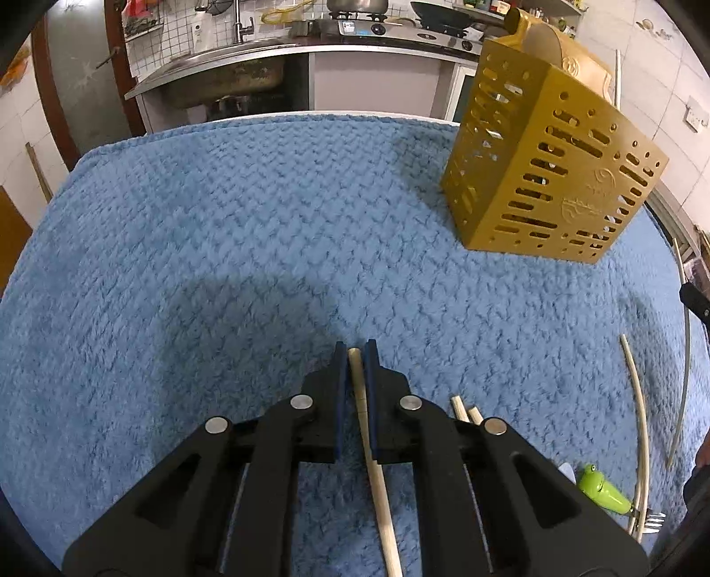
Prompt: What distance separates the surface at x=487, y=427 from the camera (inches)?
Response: Approx. 2.4 in.

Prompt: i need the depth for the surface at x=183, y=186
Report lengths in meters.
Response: Approx. 0.191 m.

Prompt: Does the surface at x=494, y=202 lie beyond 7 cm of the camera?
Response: Yep.

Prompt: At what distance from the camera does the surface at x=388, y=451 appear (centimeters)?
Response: Approx. 6.2 cm.

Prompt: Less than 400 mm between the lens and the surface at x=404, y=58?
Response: Nope.

